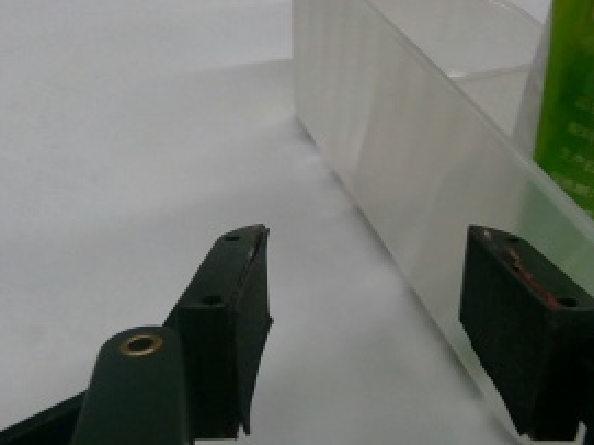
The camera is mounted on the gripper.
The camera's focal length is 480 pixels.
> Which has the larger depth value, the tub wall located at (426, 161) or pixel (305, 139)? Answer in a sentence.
Of the tub wall located at (426, 161) and pixel (305, 139), the one farther from the camera is pixel (305, 139).
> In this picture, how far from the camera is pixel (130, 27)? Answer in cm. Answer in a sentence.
The range from the camera to pixel (130, 27) is 31.9 cm.
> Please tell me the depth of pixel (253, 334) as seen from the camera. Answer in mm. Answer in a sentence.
From the viewpoint of this photo, pixel (253, 334) is 87 mm away.
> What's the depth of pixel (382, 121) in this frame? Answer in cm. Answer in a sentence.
In this image, the depth of pixel (382, 121) is roughly 17.8 cm.
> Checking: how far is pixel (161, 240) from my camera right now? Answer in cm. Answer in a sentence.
Pixel (161, 240) appears at a camera distance of 20.6 cm.
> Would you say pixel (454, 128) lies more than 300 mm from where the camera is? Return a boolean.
false
